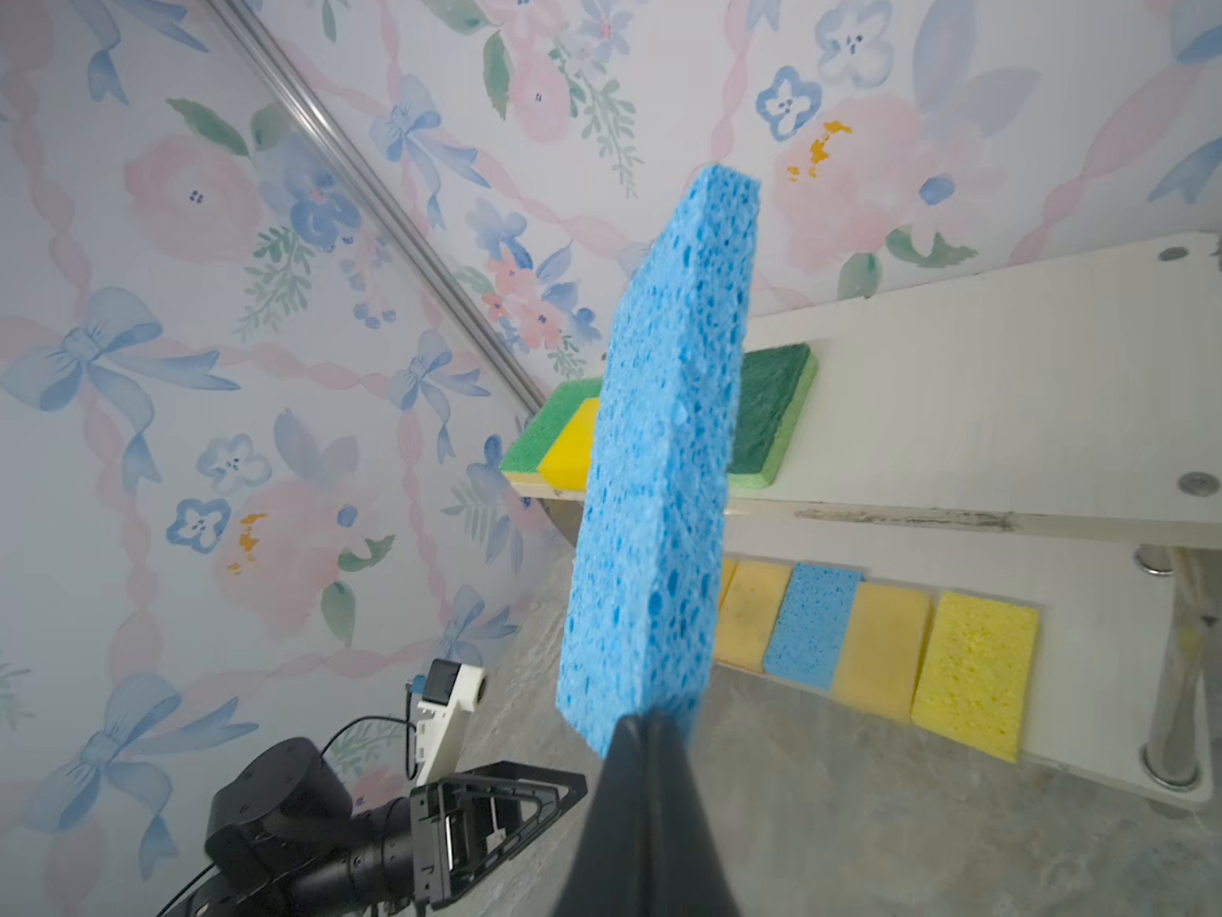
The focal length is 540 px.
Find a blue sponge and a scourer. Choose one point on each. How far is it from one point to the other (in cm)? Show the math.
Blue sponge: at (821, 589), depth ≈ 58.3 cm
Scourer: at (969, 695), depth ≈ 44.8 cm
Offset across the image ≈ 9.4 cm
Depth offset = 58.3 - 44.8 = 13.5 cm
Total distance = sqrt(offset across the image^2 + depth offset^2) = sqrt(9.4^2 + 13.5^2) = 16.5 cm
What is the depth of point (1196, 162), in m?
0.44
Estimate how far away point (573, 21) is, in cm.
56.8
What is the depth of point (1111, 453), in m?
0.25
